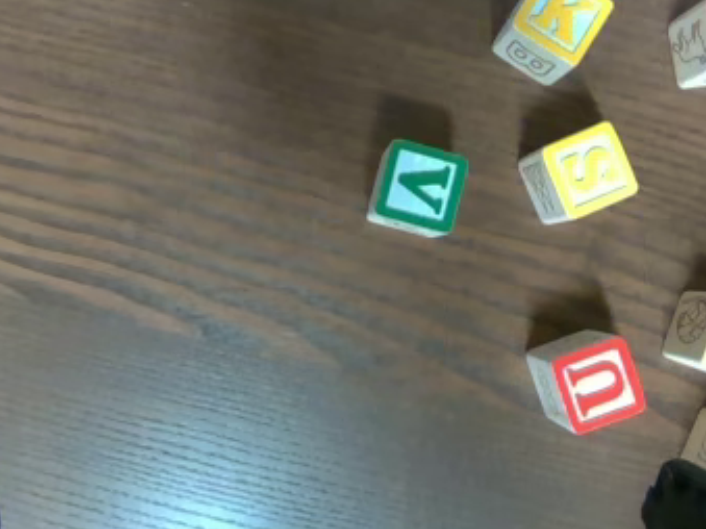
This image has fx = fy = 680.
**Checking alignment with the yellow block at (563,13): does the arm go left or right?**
Right

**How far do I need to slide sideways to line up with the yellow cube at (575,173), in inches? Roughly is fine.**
4in right

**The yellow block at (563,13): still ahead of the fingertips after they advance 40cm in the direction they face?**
Nope

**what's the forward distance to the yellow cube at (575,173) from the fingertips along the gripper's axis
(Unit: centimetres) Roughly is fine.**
18cm

